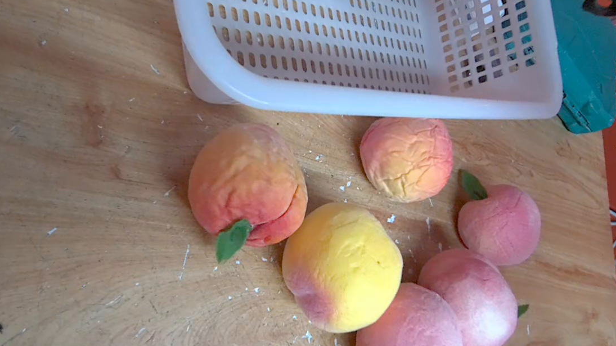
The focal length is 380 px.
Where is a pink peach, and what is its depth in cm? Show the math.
Location: (406, 147)
Edge pixels: (361, 159), (452, 159)
Apparent span = 452 - 361 = 91 px
Real span ≈ 6.9 cm
Depth = focal length × real span / apparent span = 380 × 6.9 / 91 = 28.8 cm
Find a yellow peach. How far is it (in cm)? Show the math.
Location: (342, 264)
Edge pixels: (296, 299), (387, 235)
Apparent span = √((387 - 296)² + (299 - 235)²) = 111 px
Real span ≈ 7.0 cm
Depth = focal length × real span / apparent span = 380 × 7.0 / 111 = 24.0 cm
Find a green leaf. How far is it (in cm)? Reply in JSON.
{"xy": [234, 236], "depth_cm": 21.9}
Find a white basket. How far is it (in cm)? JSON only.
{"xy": [451, 51], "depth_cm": 39.8}
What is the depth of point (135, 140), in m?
0.23
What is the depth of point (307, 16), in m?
0.32
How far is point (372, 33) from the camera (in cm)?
36.0
